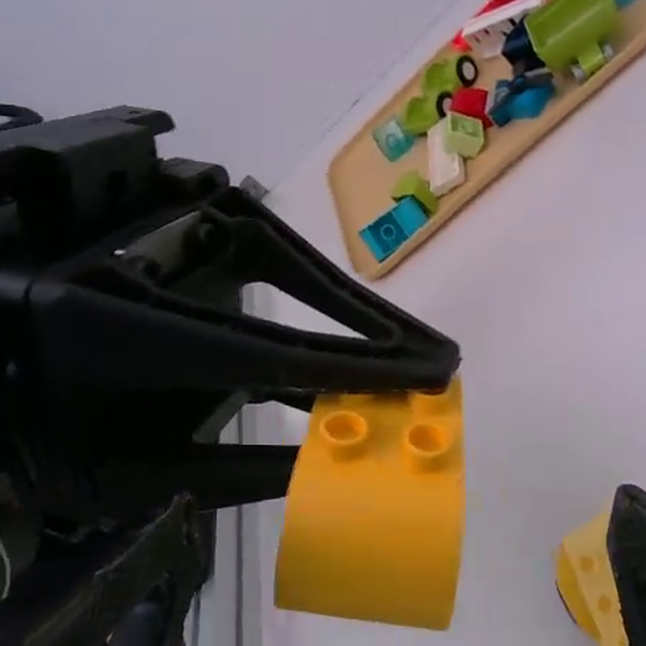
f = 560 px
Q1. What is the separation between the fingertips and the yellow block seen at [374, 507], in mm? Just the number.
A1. 5

